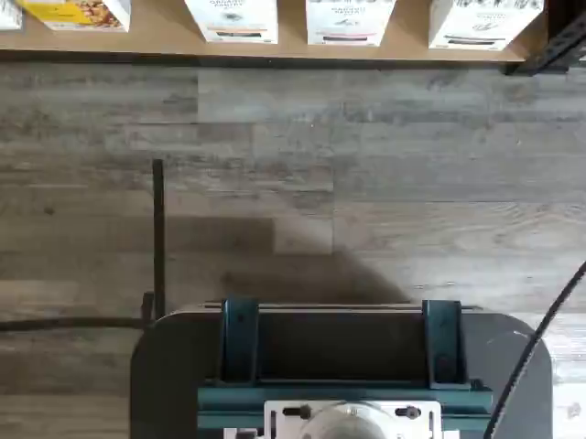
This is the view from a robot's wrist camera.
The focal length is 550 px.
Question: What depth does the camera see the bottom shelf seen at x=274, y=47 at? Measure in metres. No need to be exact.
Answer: 0.93 m

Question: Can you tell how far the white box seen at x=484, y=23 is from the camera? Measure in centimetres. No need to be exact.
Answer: 79 cm

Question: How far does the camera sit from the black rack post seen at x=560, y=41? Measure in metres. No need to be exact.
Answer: 0.82 m

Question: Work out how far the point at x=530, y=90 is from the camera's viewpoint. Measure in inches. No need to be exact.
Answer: 39 in

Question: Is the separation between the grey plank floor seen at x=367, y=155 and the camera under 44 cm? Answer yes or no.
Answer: No

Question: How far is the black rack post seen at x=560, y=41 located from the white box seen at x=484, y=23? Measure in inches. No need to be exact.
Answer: 5 in

